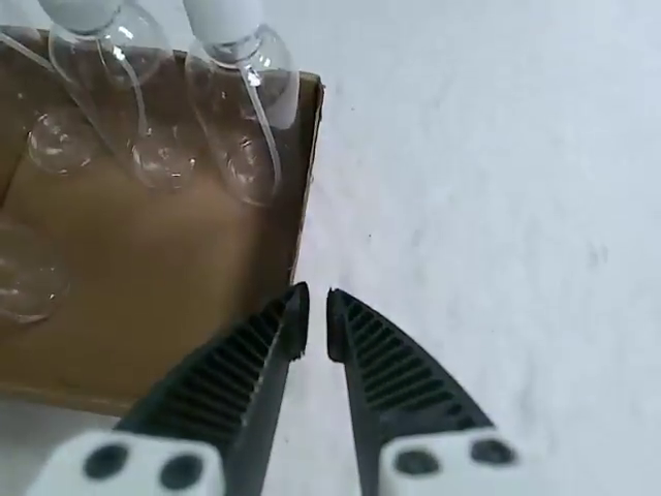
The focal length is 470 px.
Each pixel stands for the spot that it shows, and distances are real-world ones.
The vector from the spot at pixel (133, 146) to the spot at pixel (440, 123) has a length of 6.5 inches.
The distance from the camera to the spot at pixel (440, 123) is 10.5 inches.
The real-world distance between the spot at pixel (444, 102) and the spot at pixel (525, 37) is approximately 2.8 inches.
